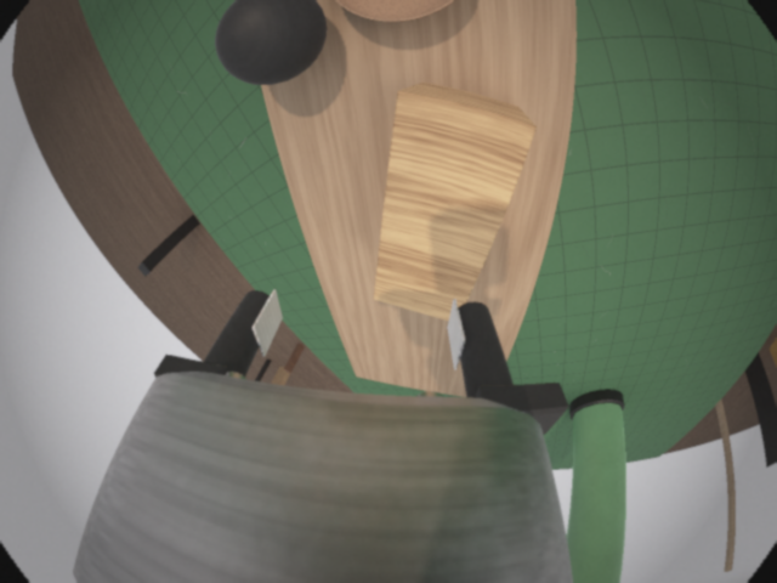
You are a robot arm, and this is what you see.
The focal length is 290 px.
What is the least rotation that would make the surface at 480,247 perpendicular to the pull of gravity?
Around 0 deg
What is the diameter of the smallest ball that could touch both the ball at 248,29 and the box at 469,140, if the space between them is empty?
Around 59 millimetres
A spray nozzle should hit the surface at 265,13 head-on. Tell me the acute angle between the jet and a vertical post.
Around 36 deg
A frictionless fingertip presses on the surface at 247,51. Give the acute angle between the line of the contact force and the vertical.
Around 21 deg
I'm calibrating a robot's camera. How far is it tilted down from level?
Around 42 deg
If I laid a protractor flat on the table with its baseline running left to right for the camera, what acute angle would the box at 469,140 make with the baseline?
Around 84 deg
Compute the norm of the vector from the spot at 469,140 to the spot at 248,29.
Around 122 millimetres
